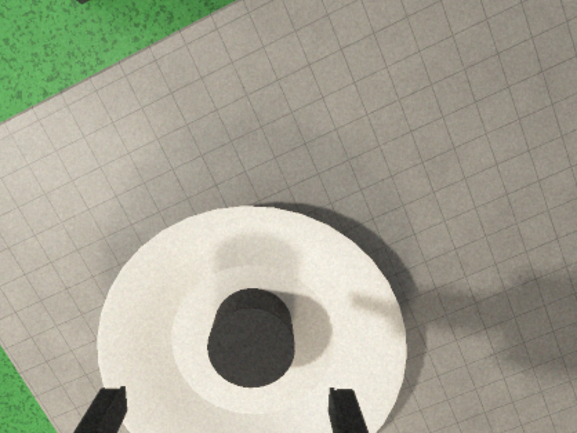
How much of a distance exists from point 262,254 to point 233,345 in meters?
0.054

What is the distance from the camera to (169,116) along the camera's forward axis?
226 millimetres

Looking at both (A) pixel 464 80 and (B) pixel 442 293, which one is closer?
(A) pixel 464 80

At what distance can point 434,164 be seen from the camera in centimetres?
23.9

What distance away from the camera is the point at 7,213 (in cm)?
23.1

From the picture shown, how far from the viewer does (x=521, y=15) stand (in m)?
0.227

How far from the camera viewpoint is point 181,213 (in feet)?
0.776

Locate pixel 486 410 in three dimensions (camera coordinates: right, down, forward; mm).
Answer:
(131, 129, 270)

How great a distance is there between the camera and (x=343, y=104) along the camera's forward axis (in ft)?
0.754

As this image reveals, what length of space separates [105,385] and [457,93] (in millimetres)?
266

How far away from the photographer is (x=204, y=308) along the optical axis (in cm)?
24.4

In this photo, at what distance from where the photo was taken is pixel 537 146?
0.240 metres

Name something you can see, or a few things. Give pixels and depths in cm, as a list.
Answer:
- cylinder [251, 338]: 21.6 cm
- plate [221, 414]: 25.6 cm

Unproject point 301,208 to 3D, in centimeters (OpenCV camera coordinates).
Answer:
(0.8, -0.4, 24.0)

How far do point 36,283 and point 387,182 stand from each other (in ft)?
0.739

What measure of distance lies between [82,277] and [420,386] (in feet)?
0.753
